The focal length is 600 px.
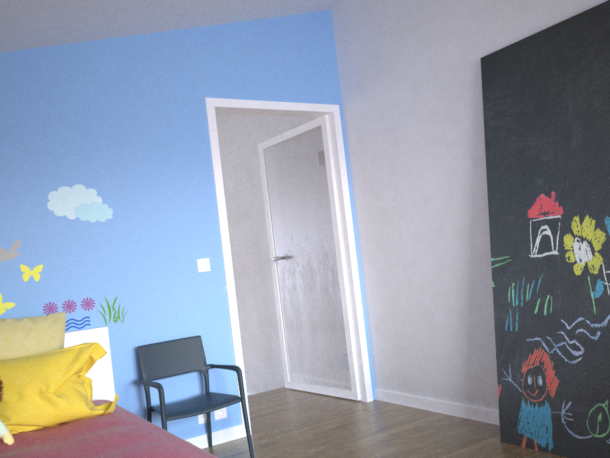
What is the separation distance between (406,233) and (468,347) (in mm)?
831

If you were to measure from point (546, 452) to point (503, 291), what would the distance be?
2.61ft

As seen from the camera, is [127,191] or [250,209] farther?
[250,209]

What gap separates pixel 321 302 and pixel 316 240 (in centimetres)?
47

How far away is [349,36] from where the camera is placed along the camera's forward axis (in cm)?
424

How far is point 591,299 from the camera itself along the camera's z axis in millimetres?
2648

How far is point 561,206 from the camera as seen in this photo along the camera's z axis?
2796 millimetres

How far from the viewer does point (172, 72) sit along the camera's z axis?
368 cm

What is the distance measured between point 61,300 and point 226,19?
200 centimetres

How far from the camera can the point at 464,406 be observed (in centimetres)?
352

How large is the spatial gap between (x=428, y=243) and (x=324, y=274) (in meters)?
1.01

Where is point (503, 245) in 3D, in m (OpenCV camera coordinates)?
(1.02, 0.08, 3.07)

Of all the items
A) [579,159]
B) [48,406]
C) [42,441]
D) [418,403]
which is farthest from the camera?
[418,403]

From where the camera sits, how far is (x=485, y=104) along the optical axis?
3.21 m

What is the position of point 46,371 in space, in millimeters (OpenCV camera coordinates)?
(-1090, 600, 2489)

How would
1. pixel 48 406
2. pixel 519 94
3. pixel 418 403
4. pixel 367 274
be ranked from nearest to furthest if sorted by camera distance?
pixel 48 406, pixel 519 94, pixel 418 403, pixel 367 274

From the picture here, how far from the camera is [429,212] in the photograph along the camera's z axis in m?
3.69

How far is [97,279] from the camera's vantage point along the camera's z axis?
330 cm

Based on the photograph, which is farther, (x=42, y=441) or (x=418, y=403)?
(x=418, y=403)

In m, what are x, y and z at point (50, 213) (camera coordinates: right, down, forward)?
(-1.37, -0.08, 3.21)

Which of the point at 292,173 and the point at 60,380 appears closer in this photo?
the point at 60,380

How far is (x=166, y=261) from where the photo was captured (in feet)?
11.6

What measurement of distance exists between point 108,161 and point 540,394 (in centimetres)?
261
